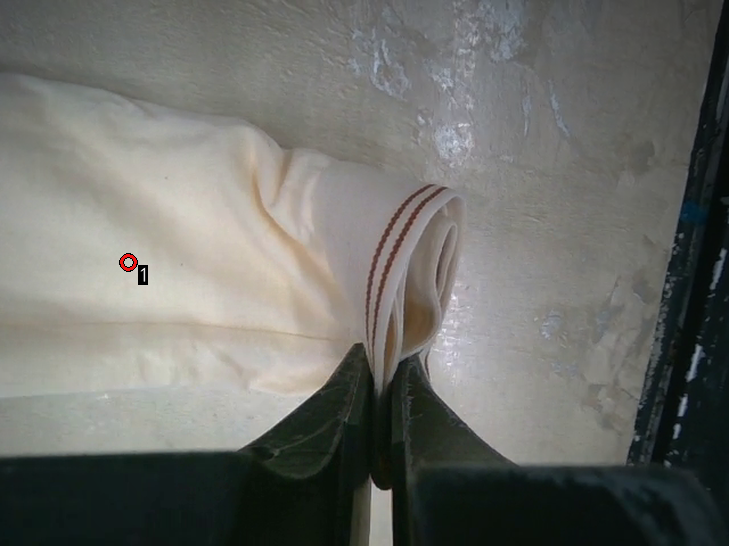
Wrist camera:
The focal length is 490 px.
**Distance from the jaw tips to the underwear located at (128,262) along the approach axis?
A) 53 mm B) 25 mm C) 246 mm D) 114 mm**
B

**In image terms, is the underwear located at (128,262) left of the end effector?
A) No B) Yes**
B

